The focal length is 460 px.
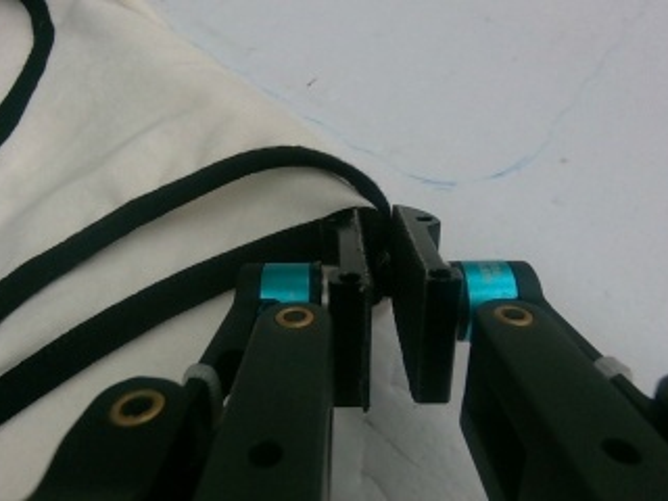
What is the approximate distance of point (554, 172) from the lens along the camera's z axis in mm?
140

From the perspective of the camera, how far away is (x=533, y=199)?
0.442ft

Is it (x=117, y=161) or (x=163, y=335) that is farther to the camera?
(x=117, y=161)

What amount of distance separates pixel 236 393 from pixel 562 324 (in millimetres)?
55

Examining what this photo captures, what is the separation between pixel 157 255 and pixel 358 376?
2.51 inches

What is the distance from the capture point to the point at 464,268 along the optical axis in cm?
8.6

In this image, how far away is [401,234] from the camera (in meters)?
0.095

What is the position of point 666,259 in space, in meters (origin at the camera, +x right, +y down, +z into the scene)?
(0.092, 0.003, 0.125)

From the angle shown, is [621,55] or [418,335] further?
[621,55]

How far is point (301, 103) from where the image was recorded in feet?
0.502

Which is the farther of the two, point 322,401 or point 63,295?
point 63,295

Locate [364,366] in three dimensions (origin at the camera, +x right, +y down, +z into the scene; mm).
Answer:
(5, 21, 82)

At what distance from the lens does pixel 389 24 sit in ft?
0.566

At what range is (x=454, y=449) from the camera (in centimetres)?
10.3

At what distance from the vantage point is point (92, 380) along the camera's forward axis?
108 millimetres

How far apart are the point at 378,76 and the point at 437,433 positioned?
0.385 feet

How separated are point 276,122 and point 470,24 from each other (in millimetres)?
92

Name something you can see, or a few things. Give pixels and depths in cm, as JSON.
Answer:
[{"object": "shirt", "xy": [99, 157], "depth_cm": 13.7}]
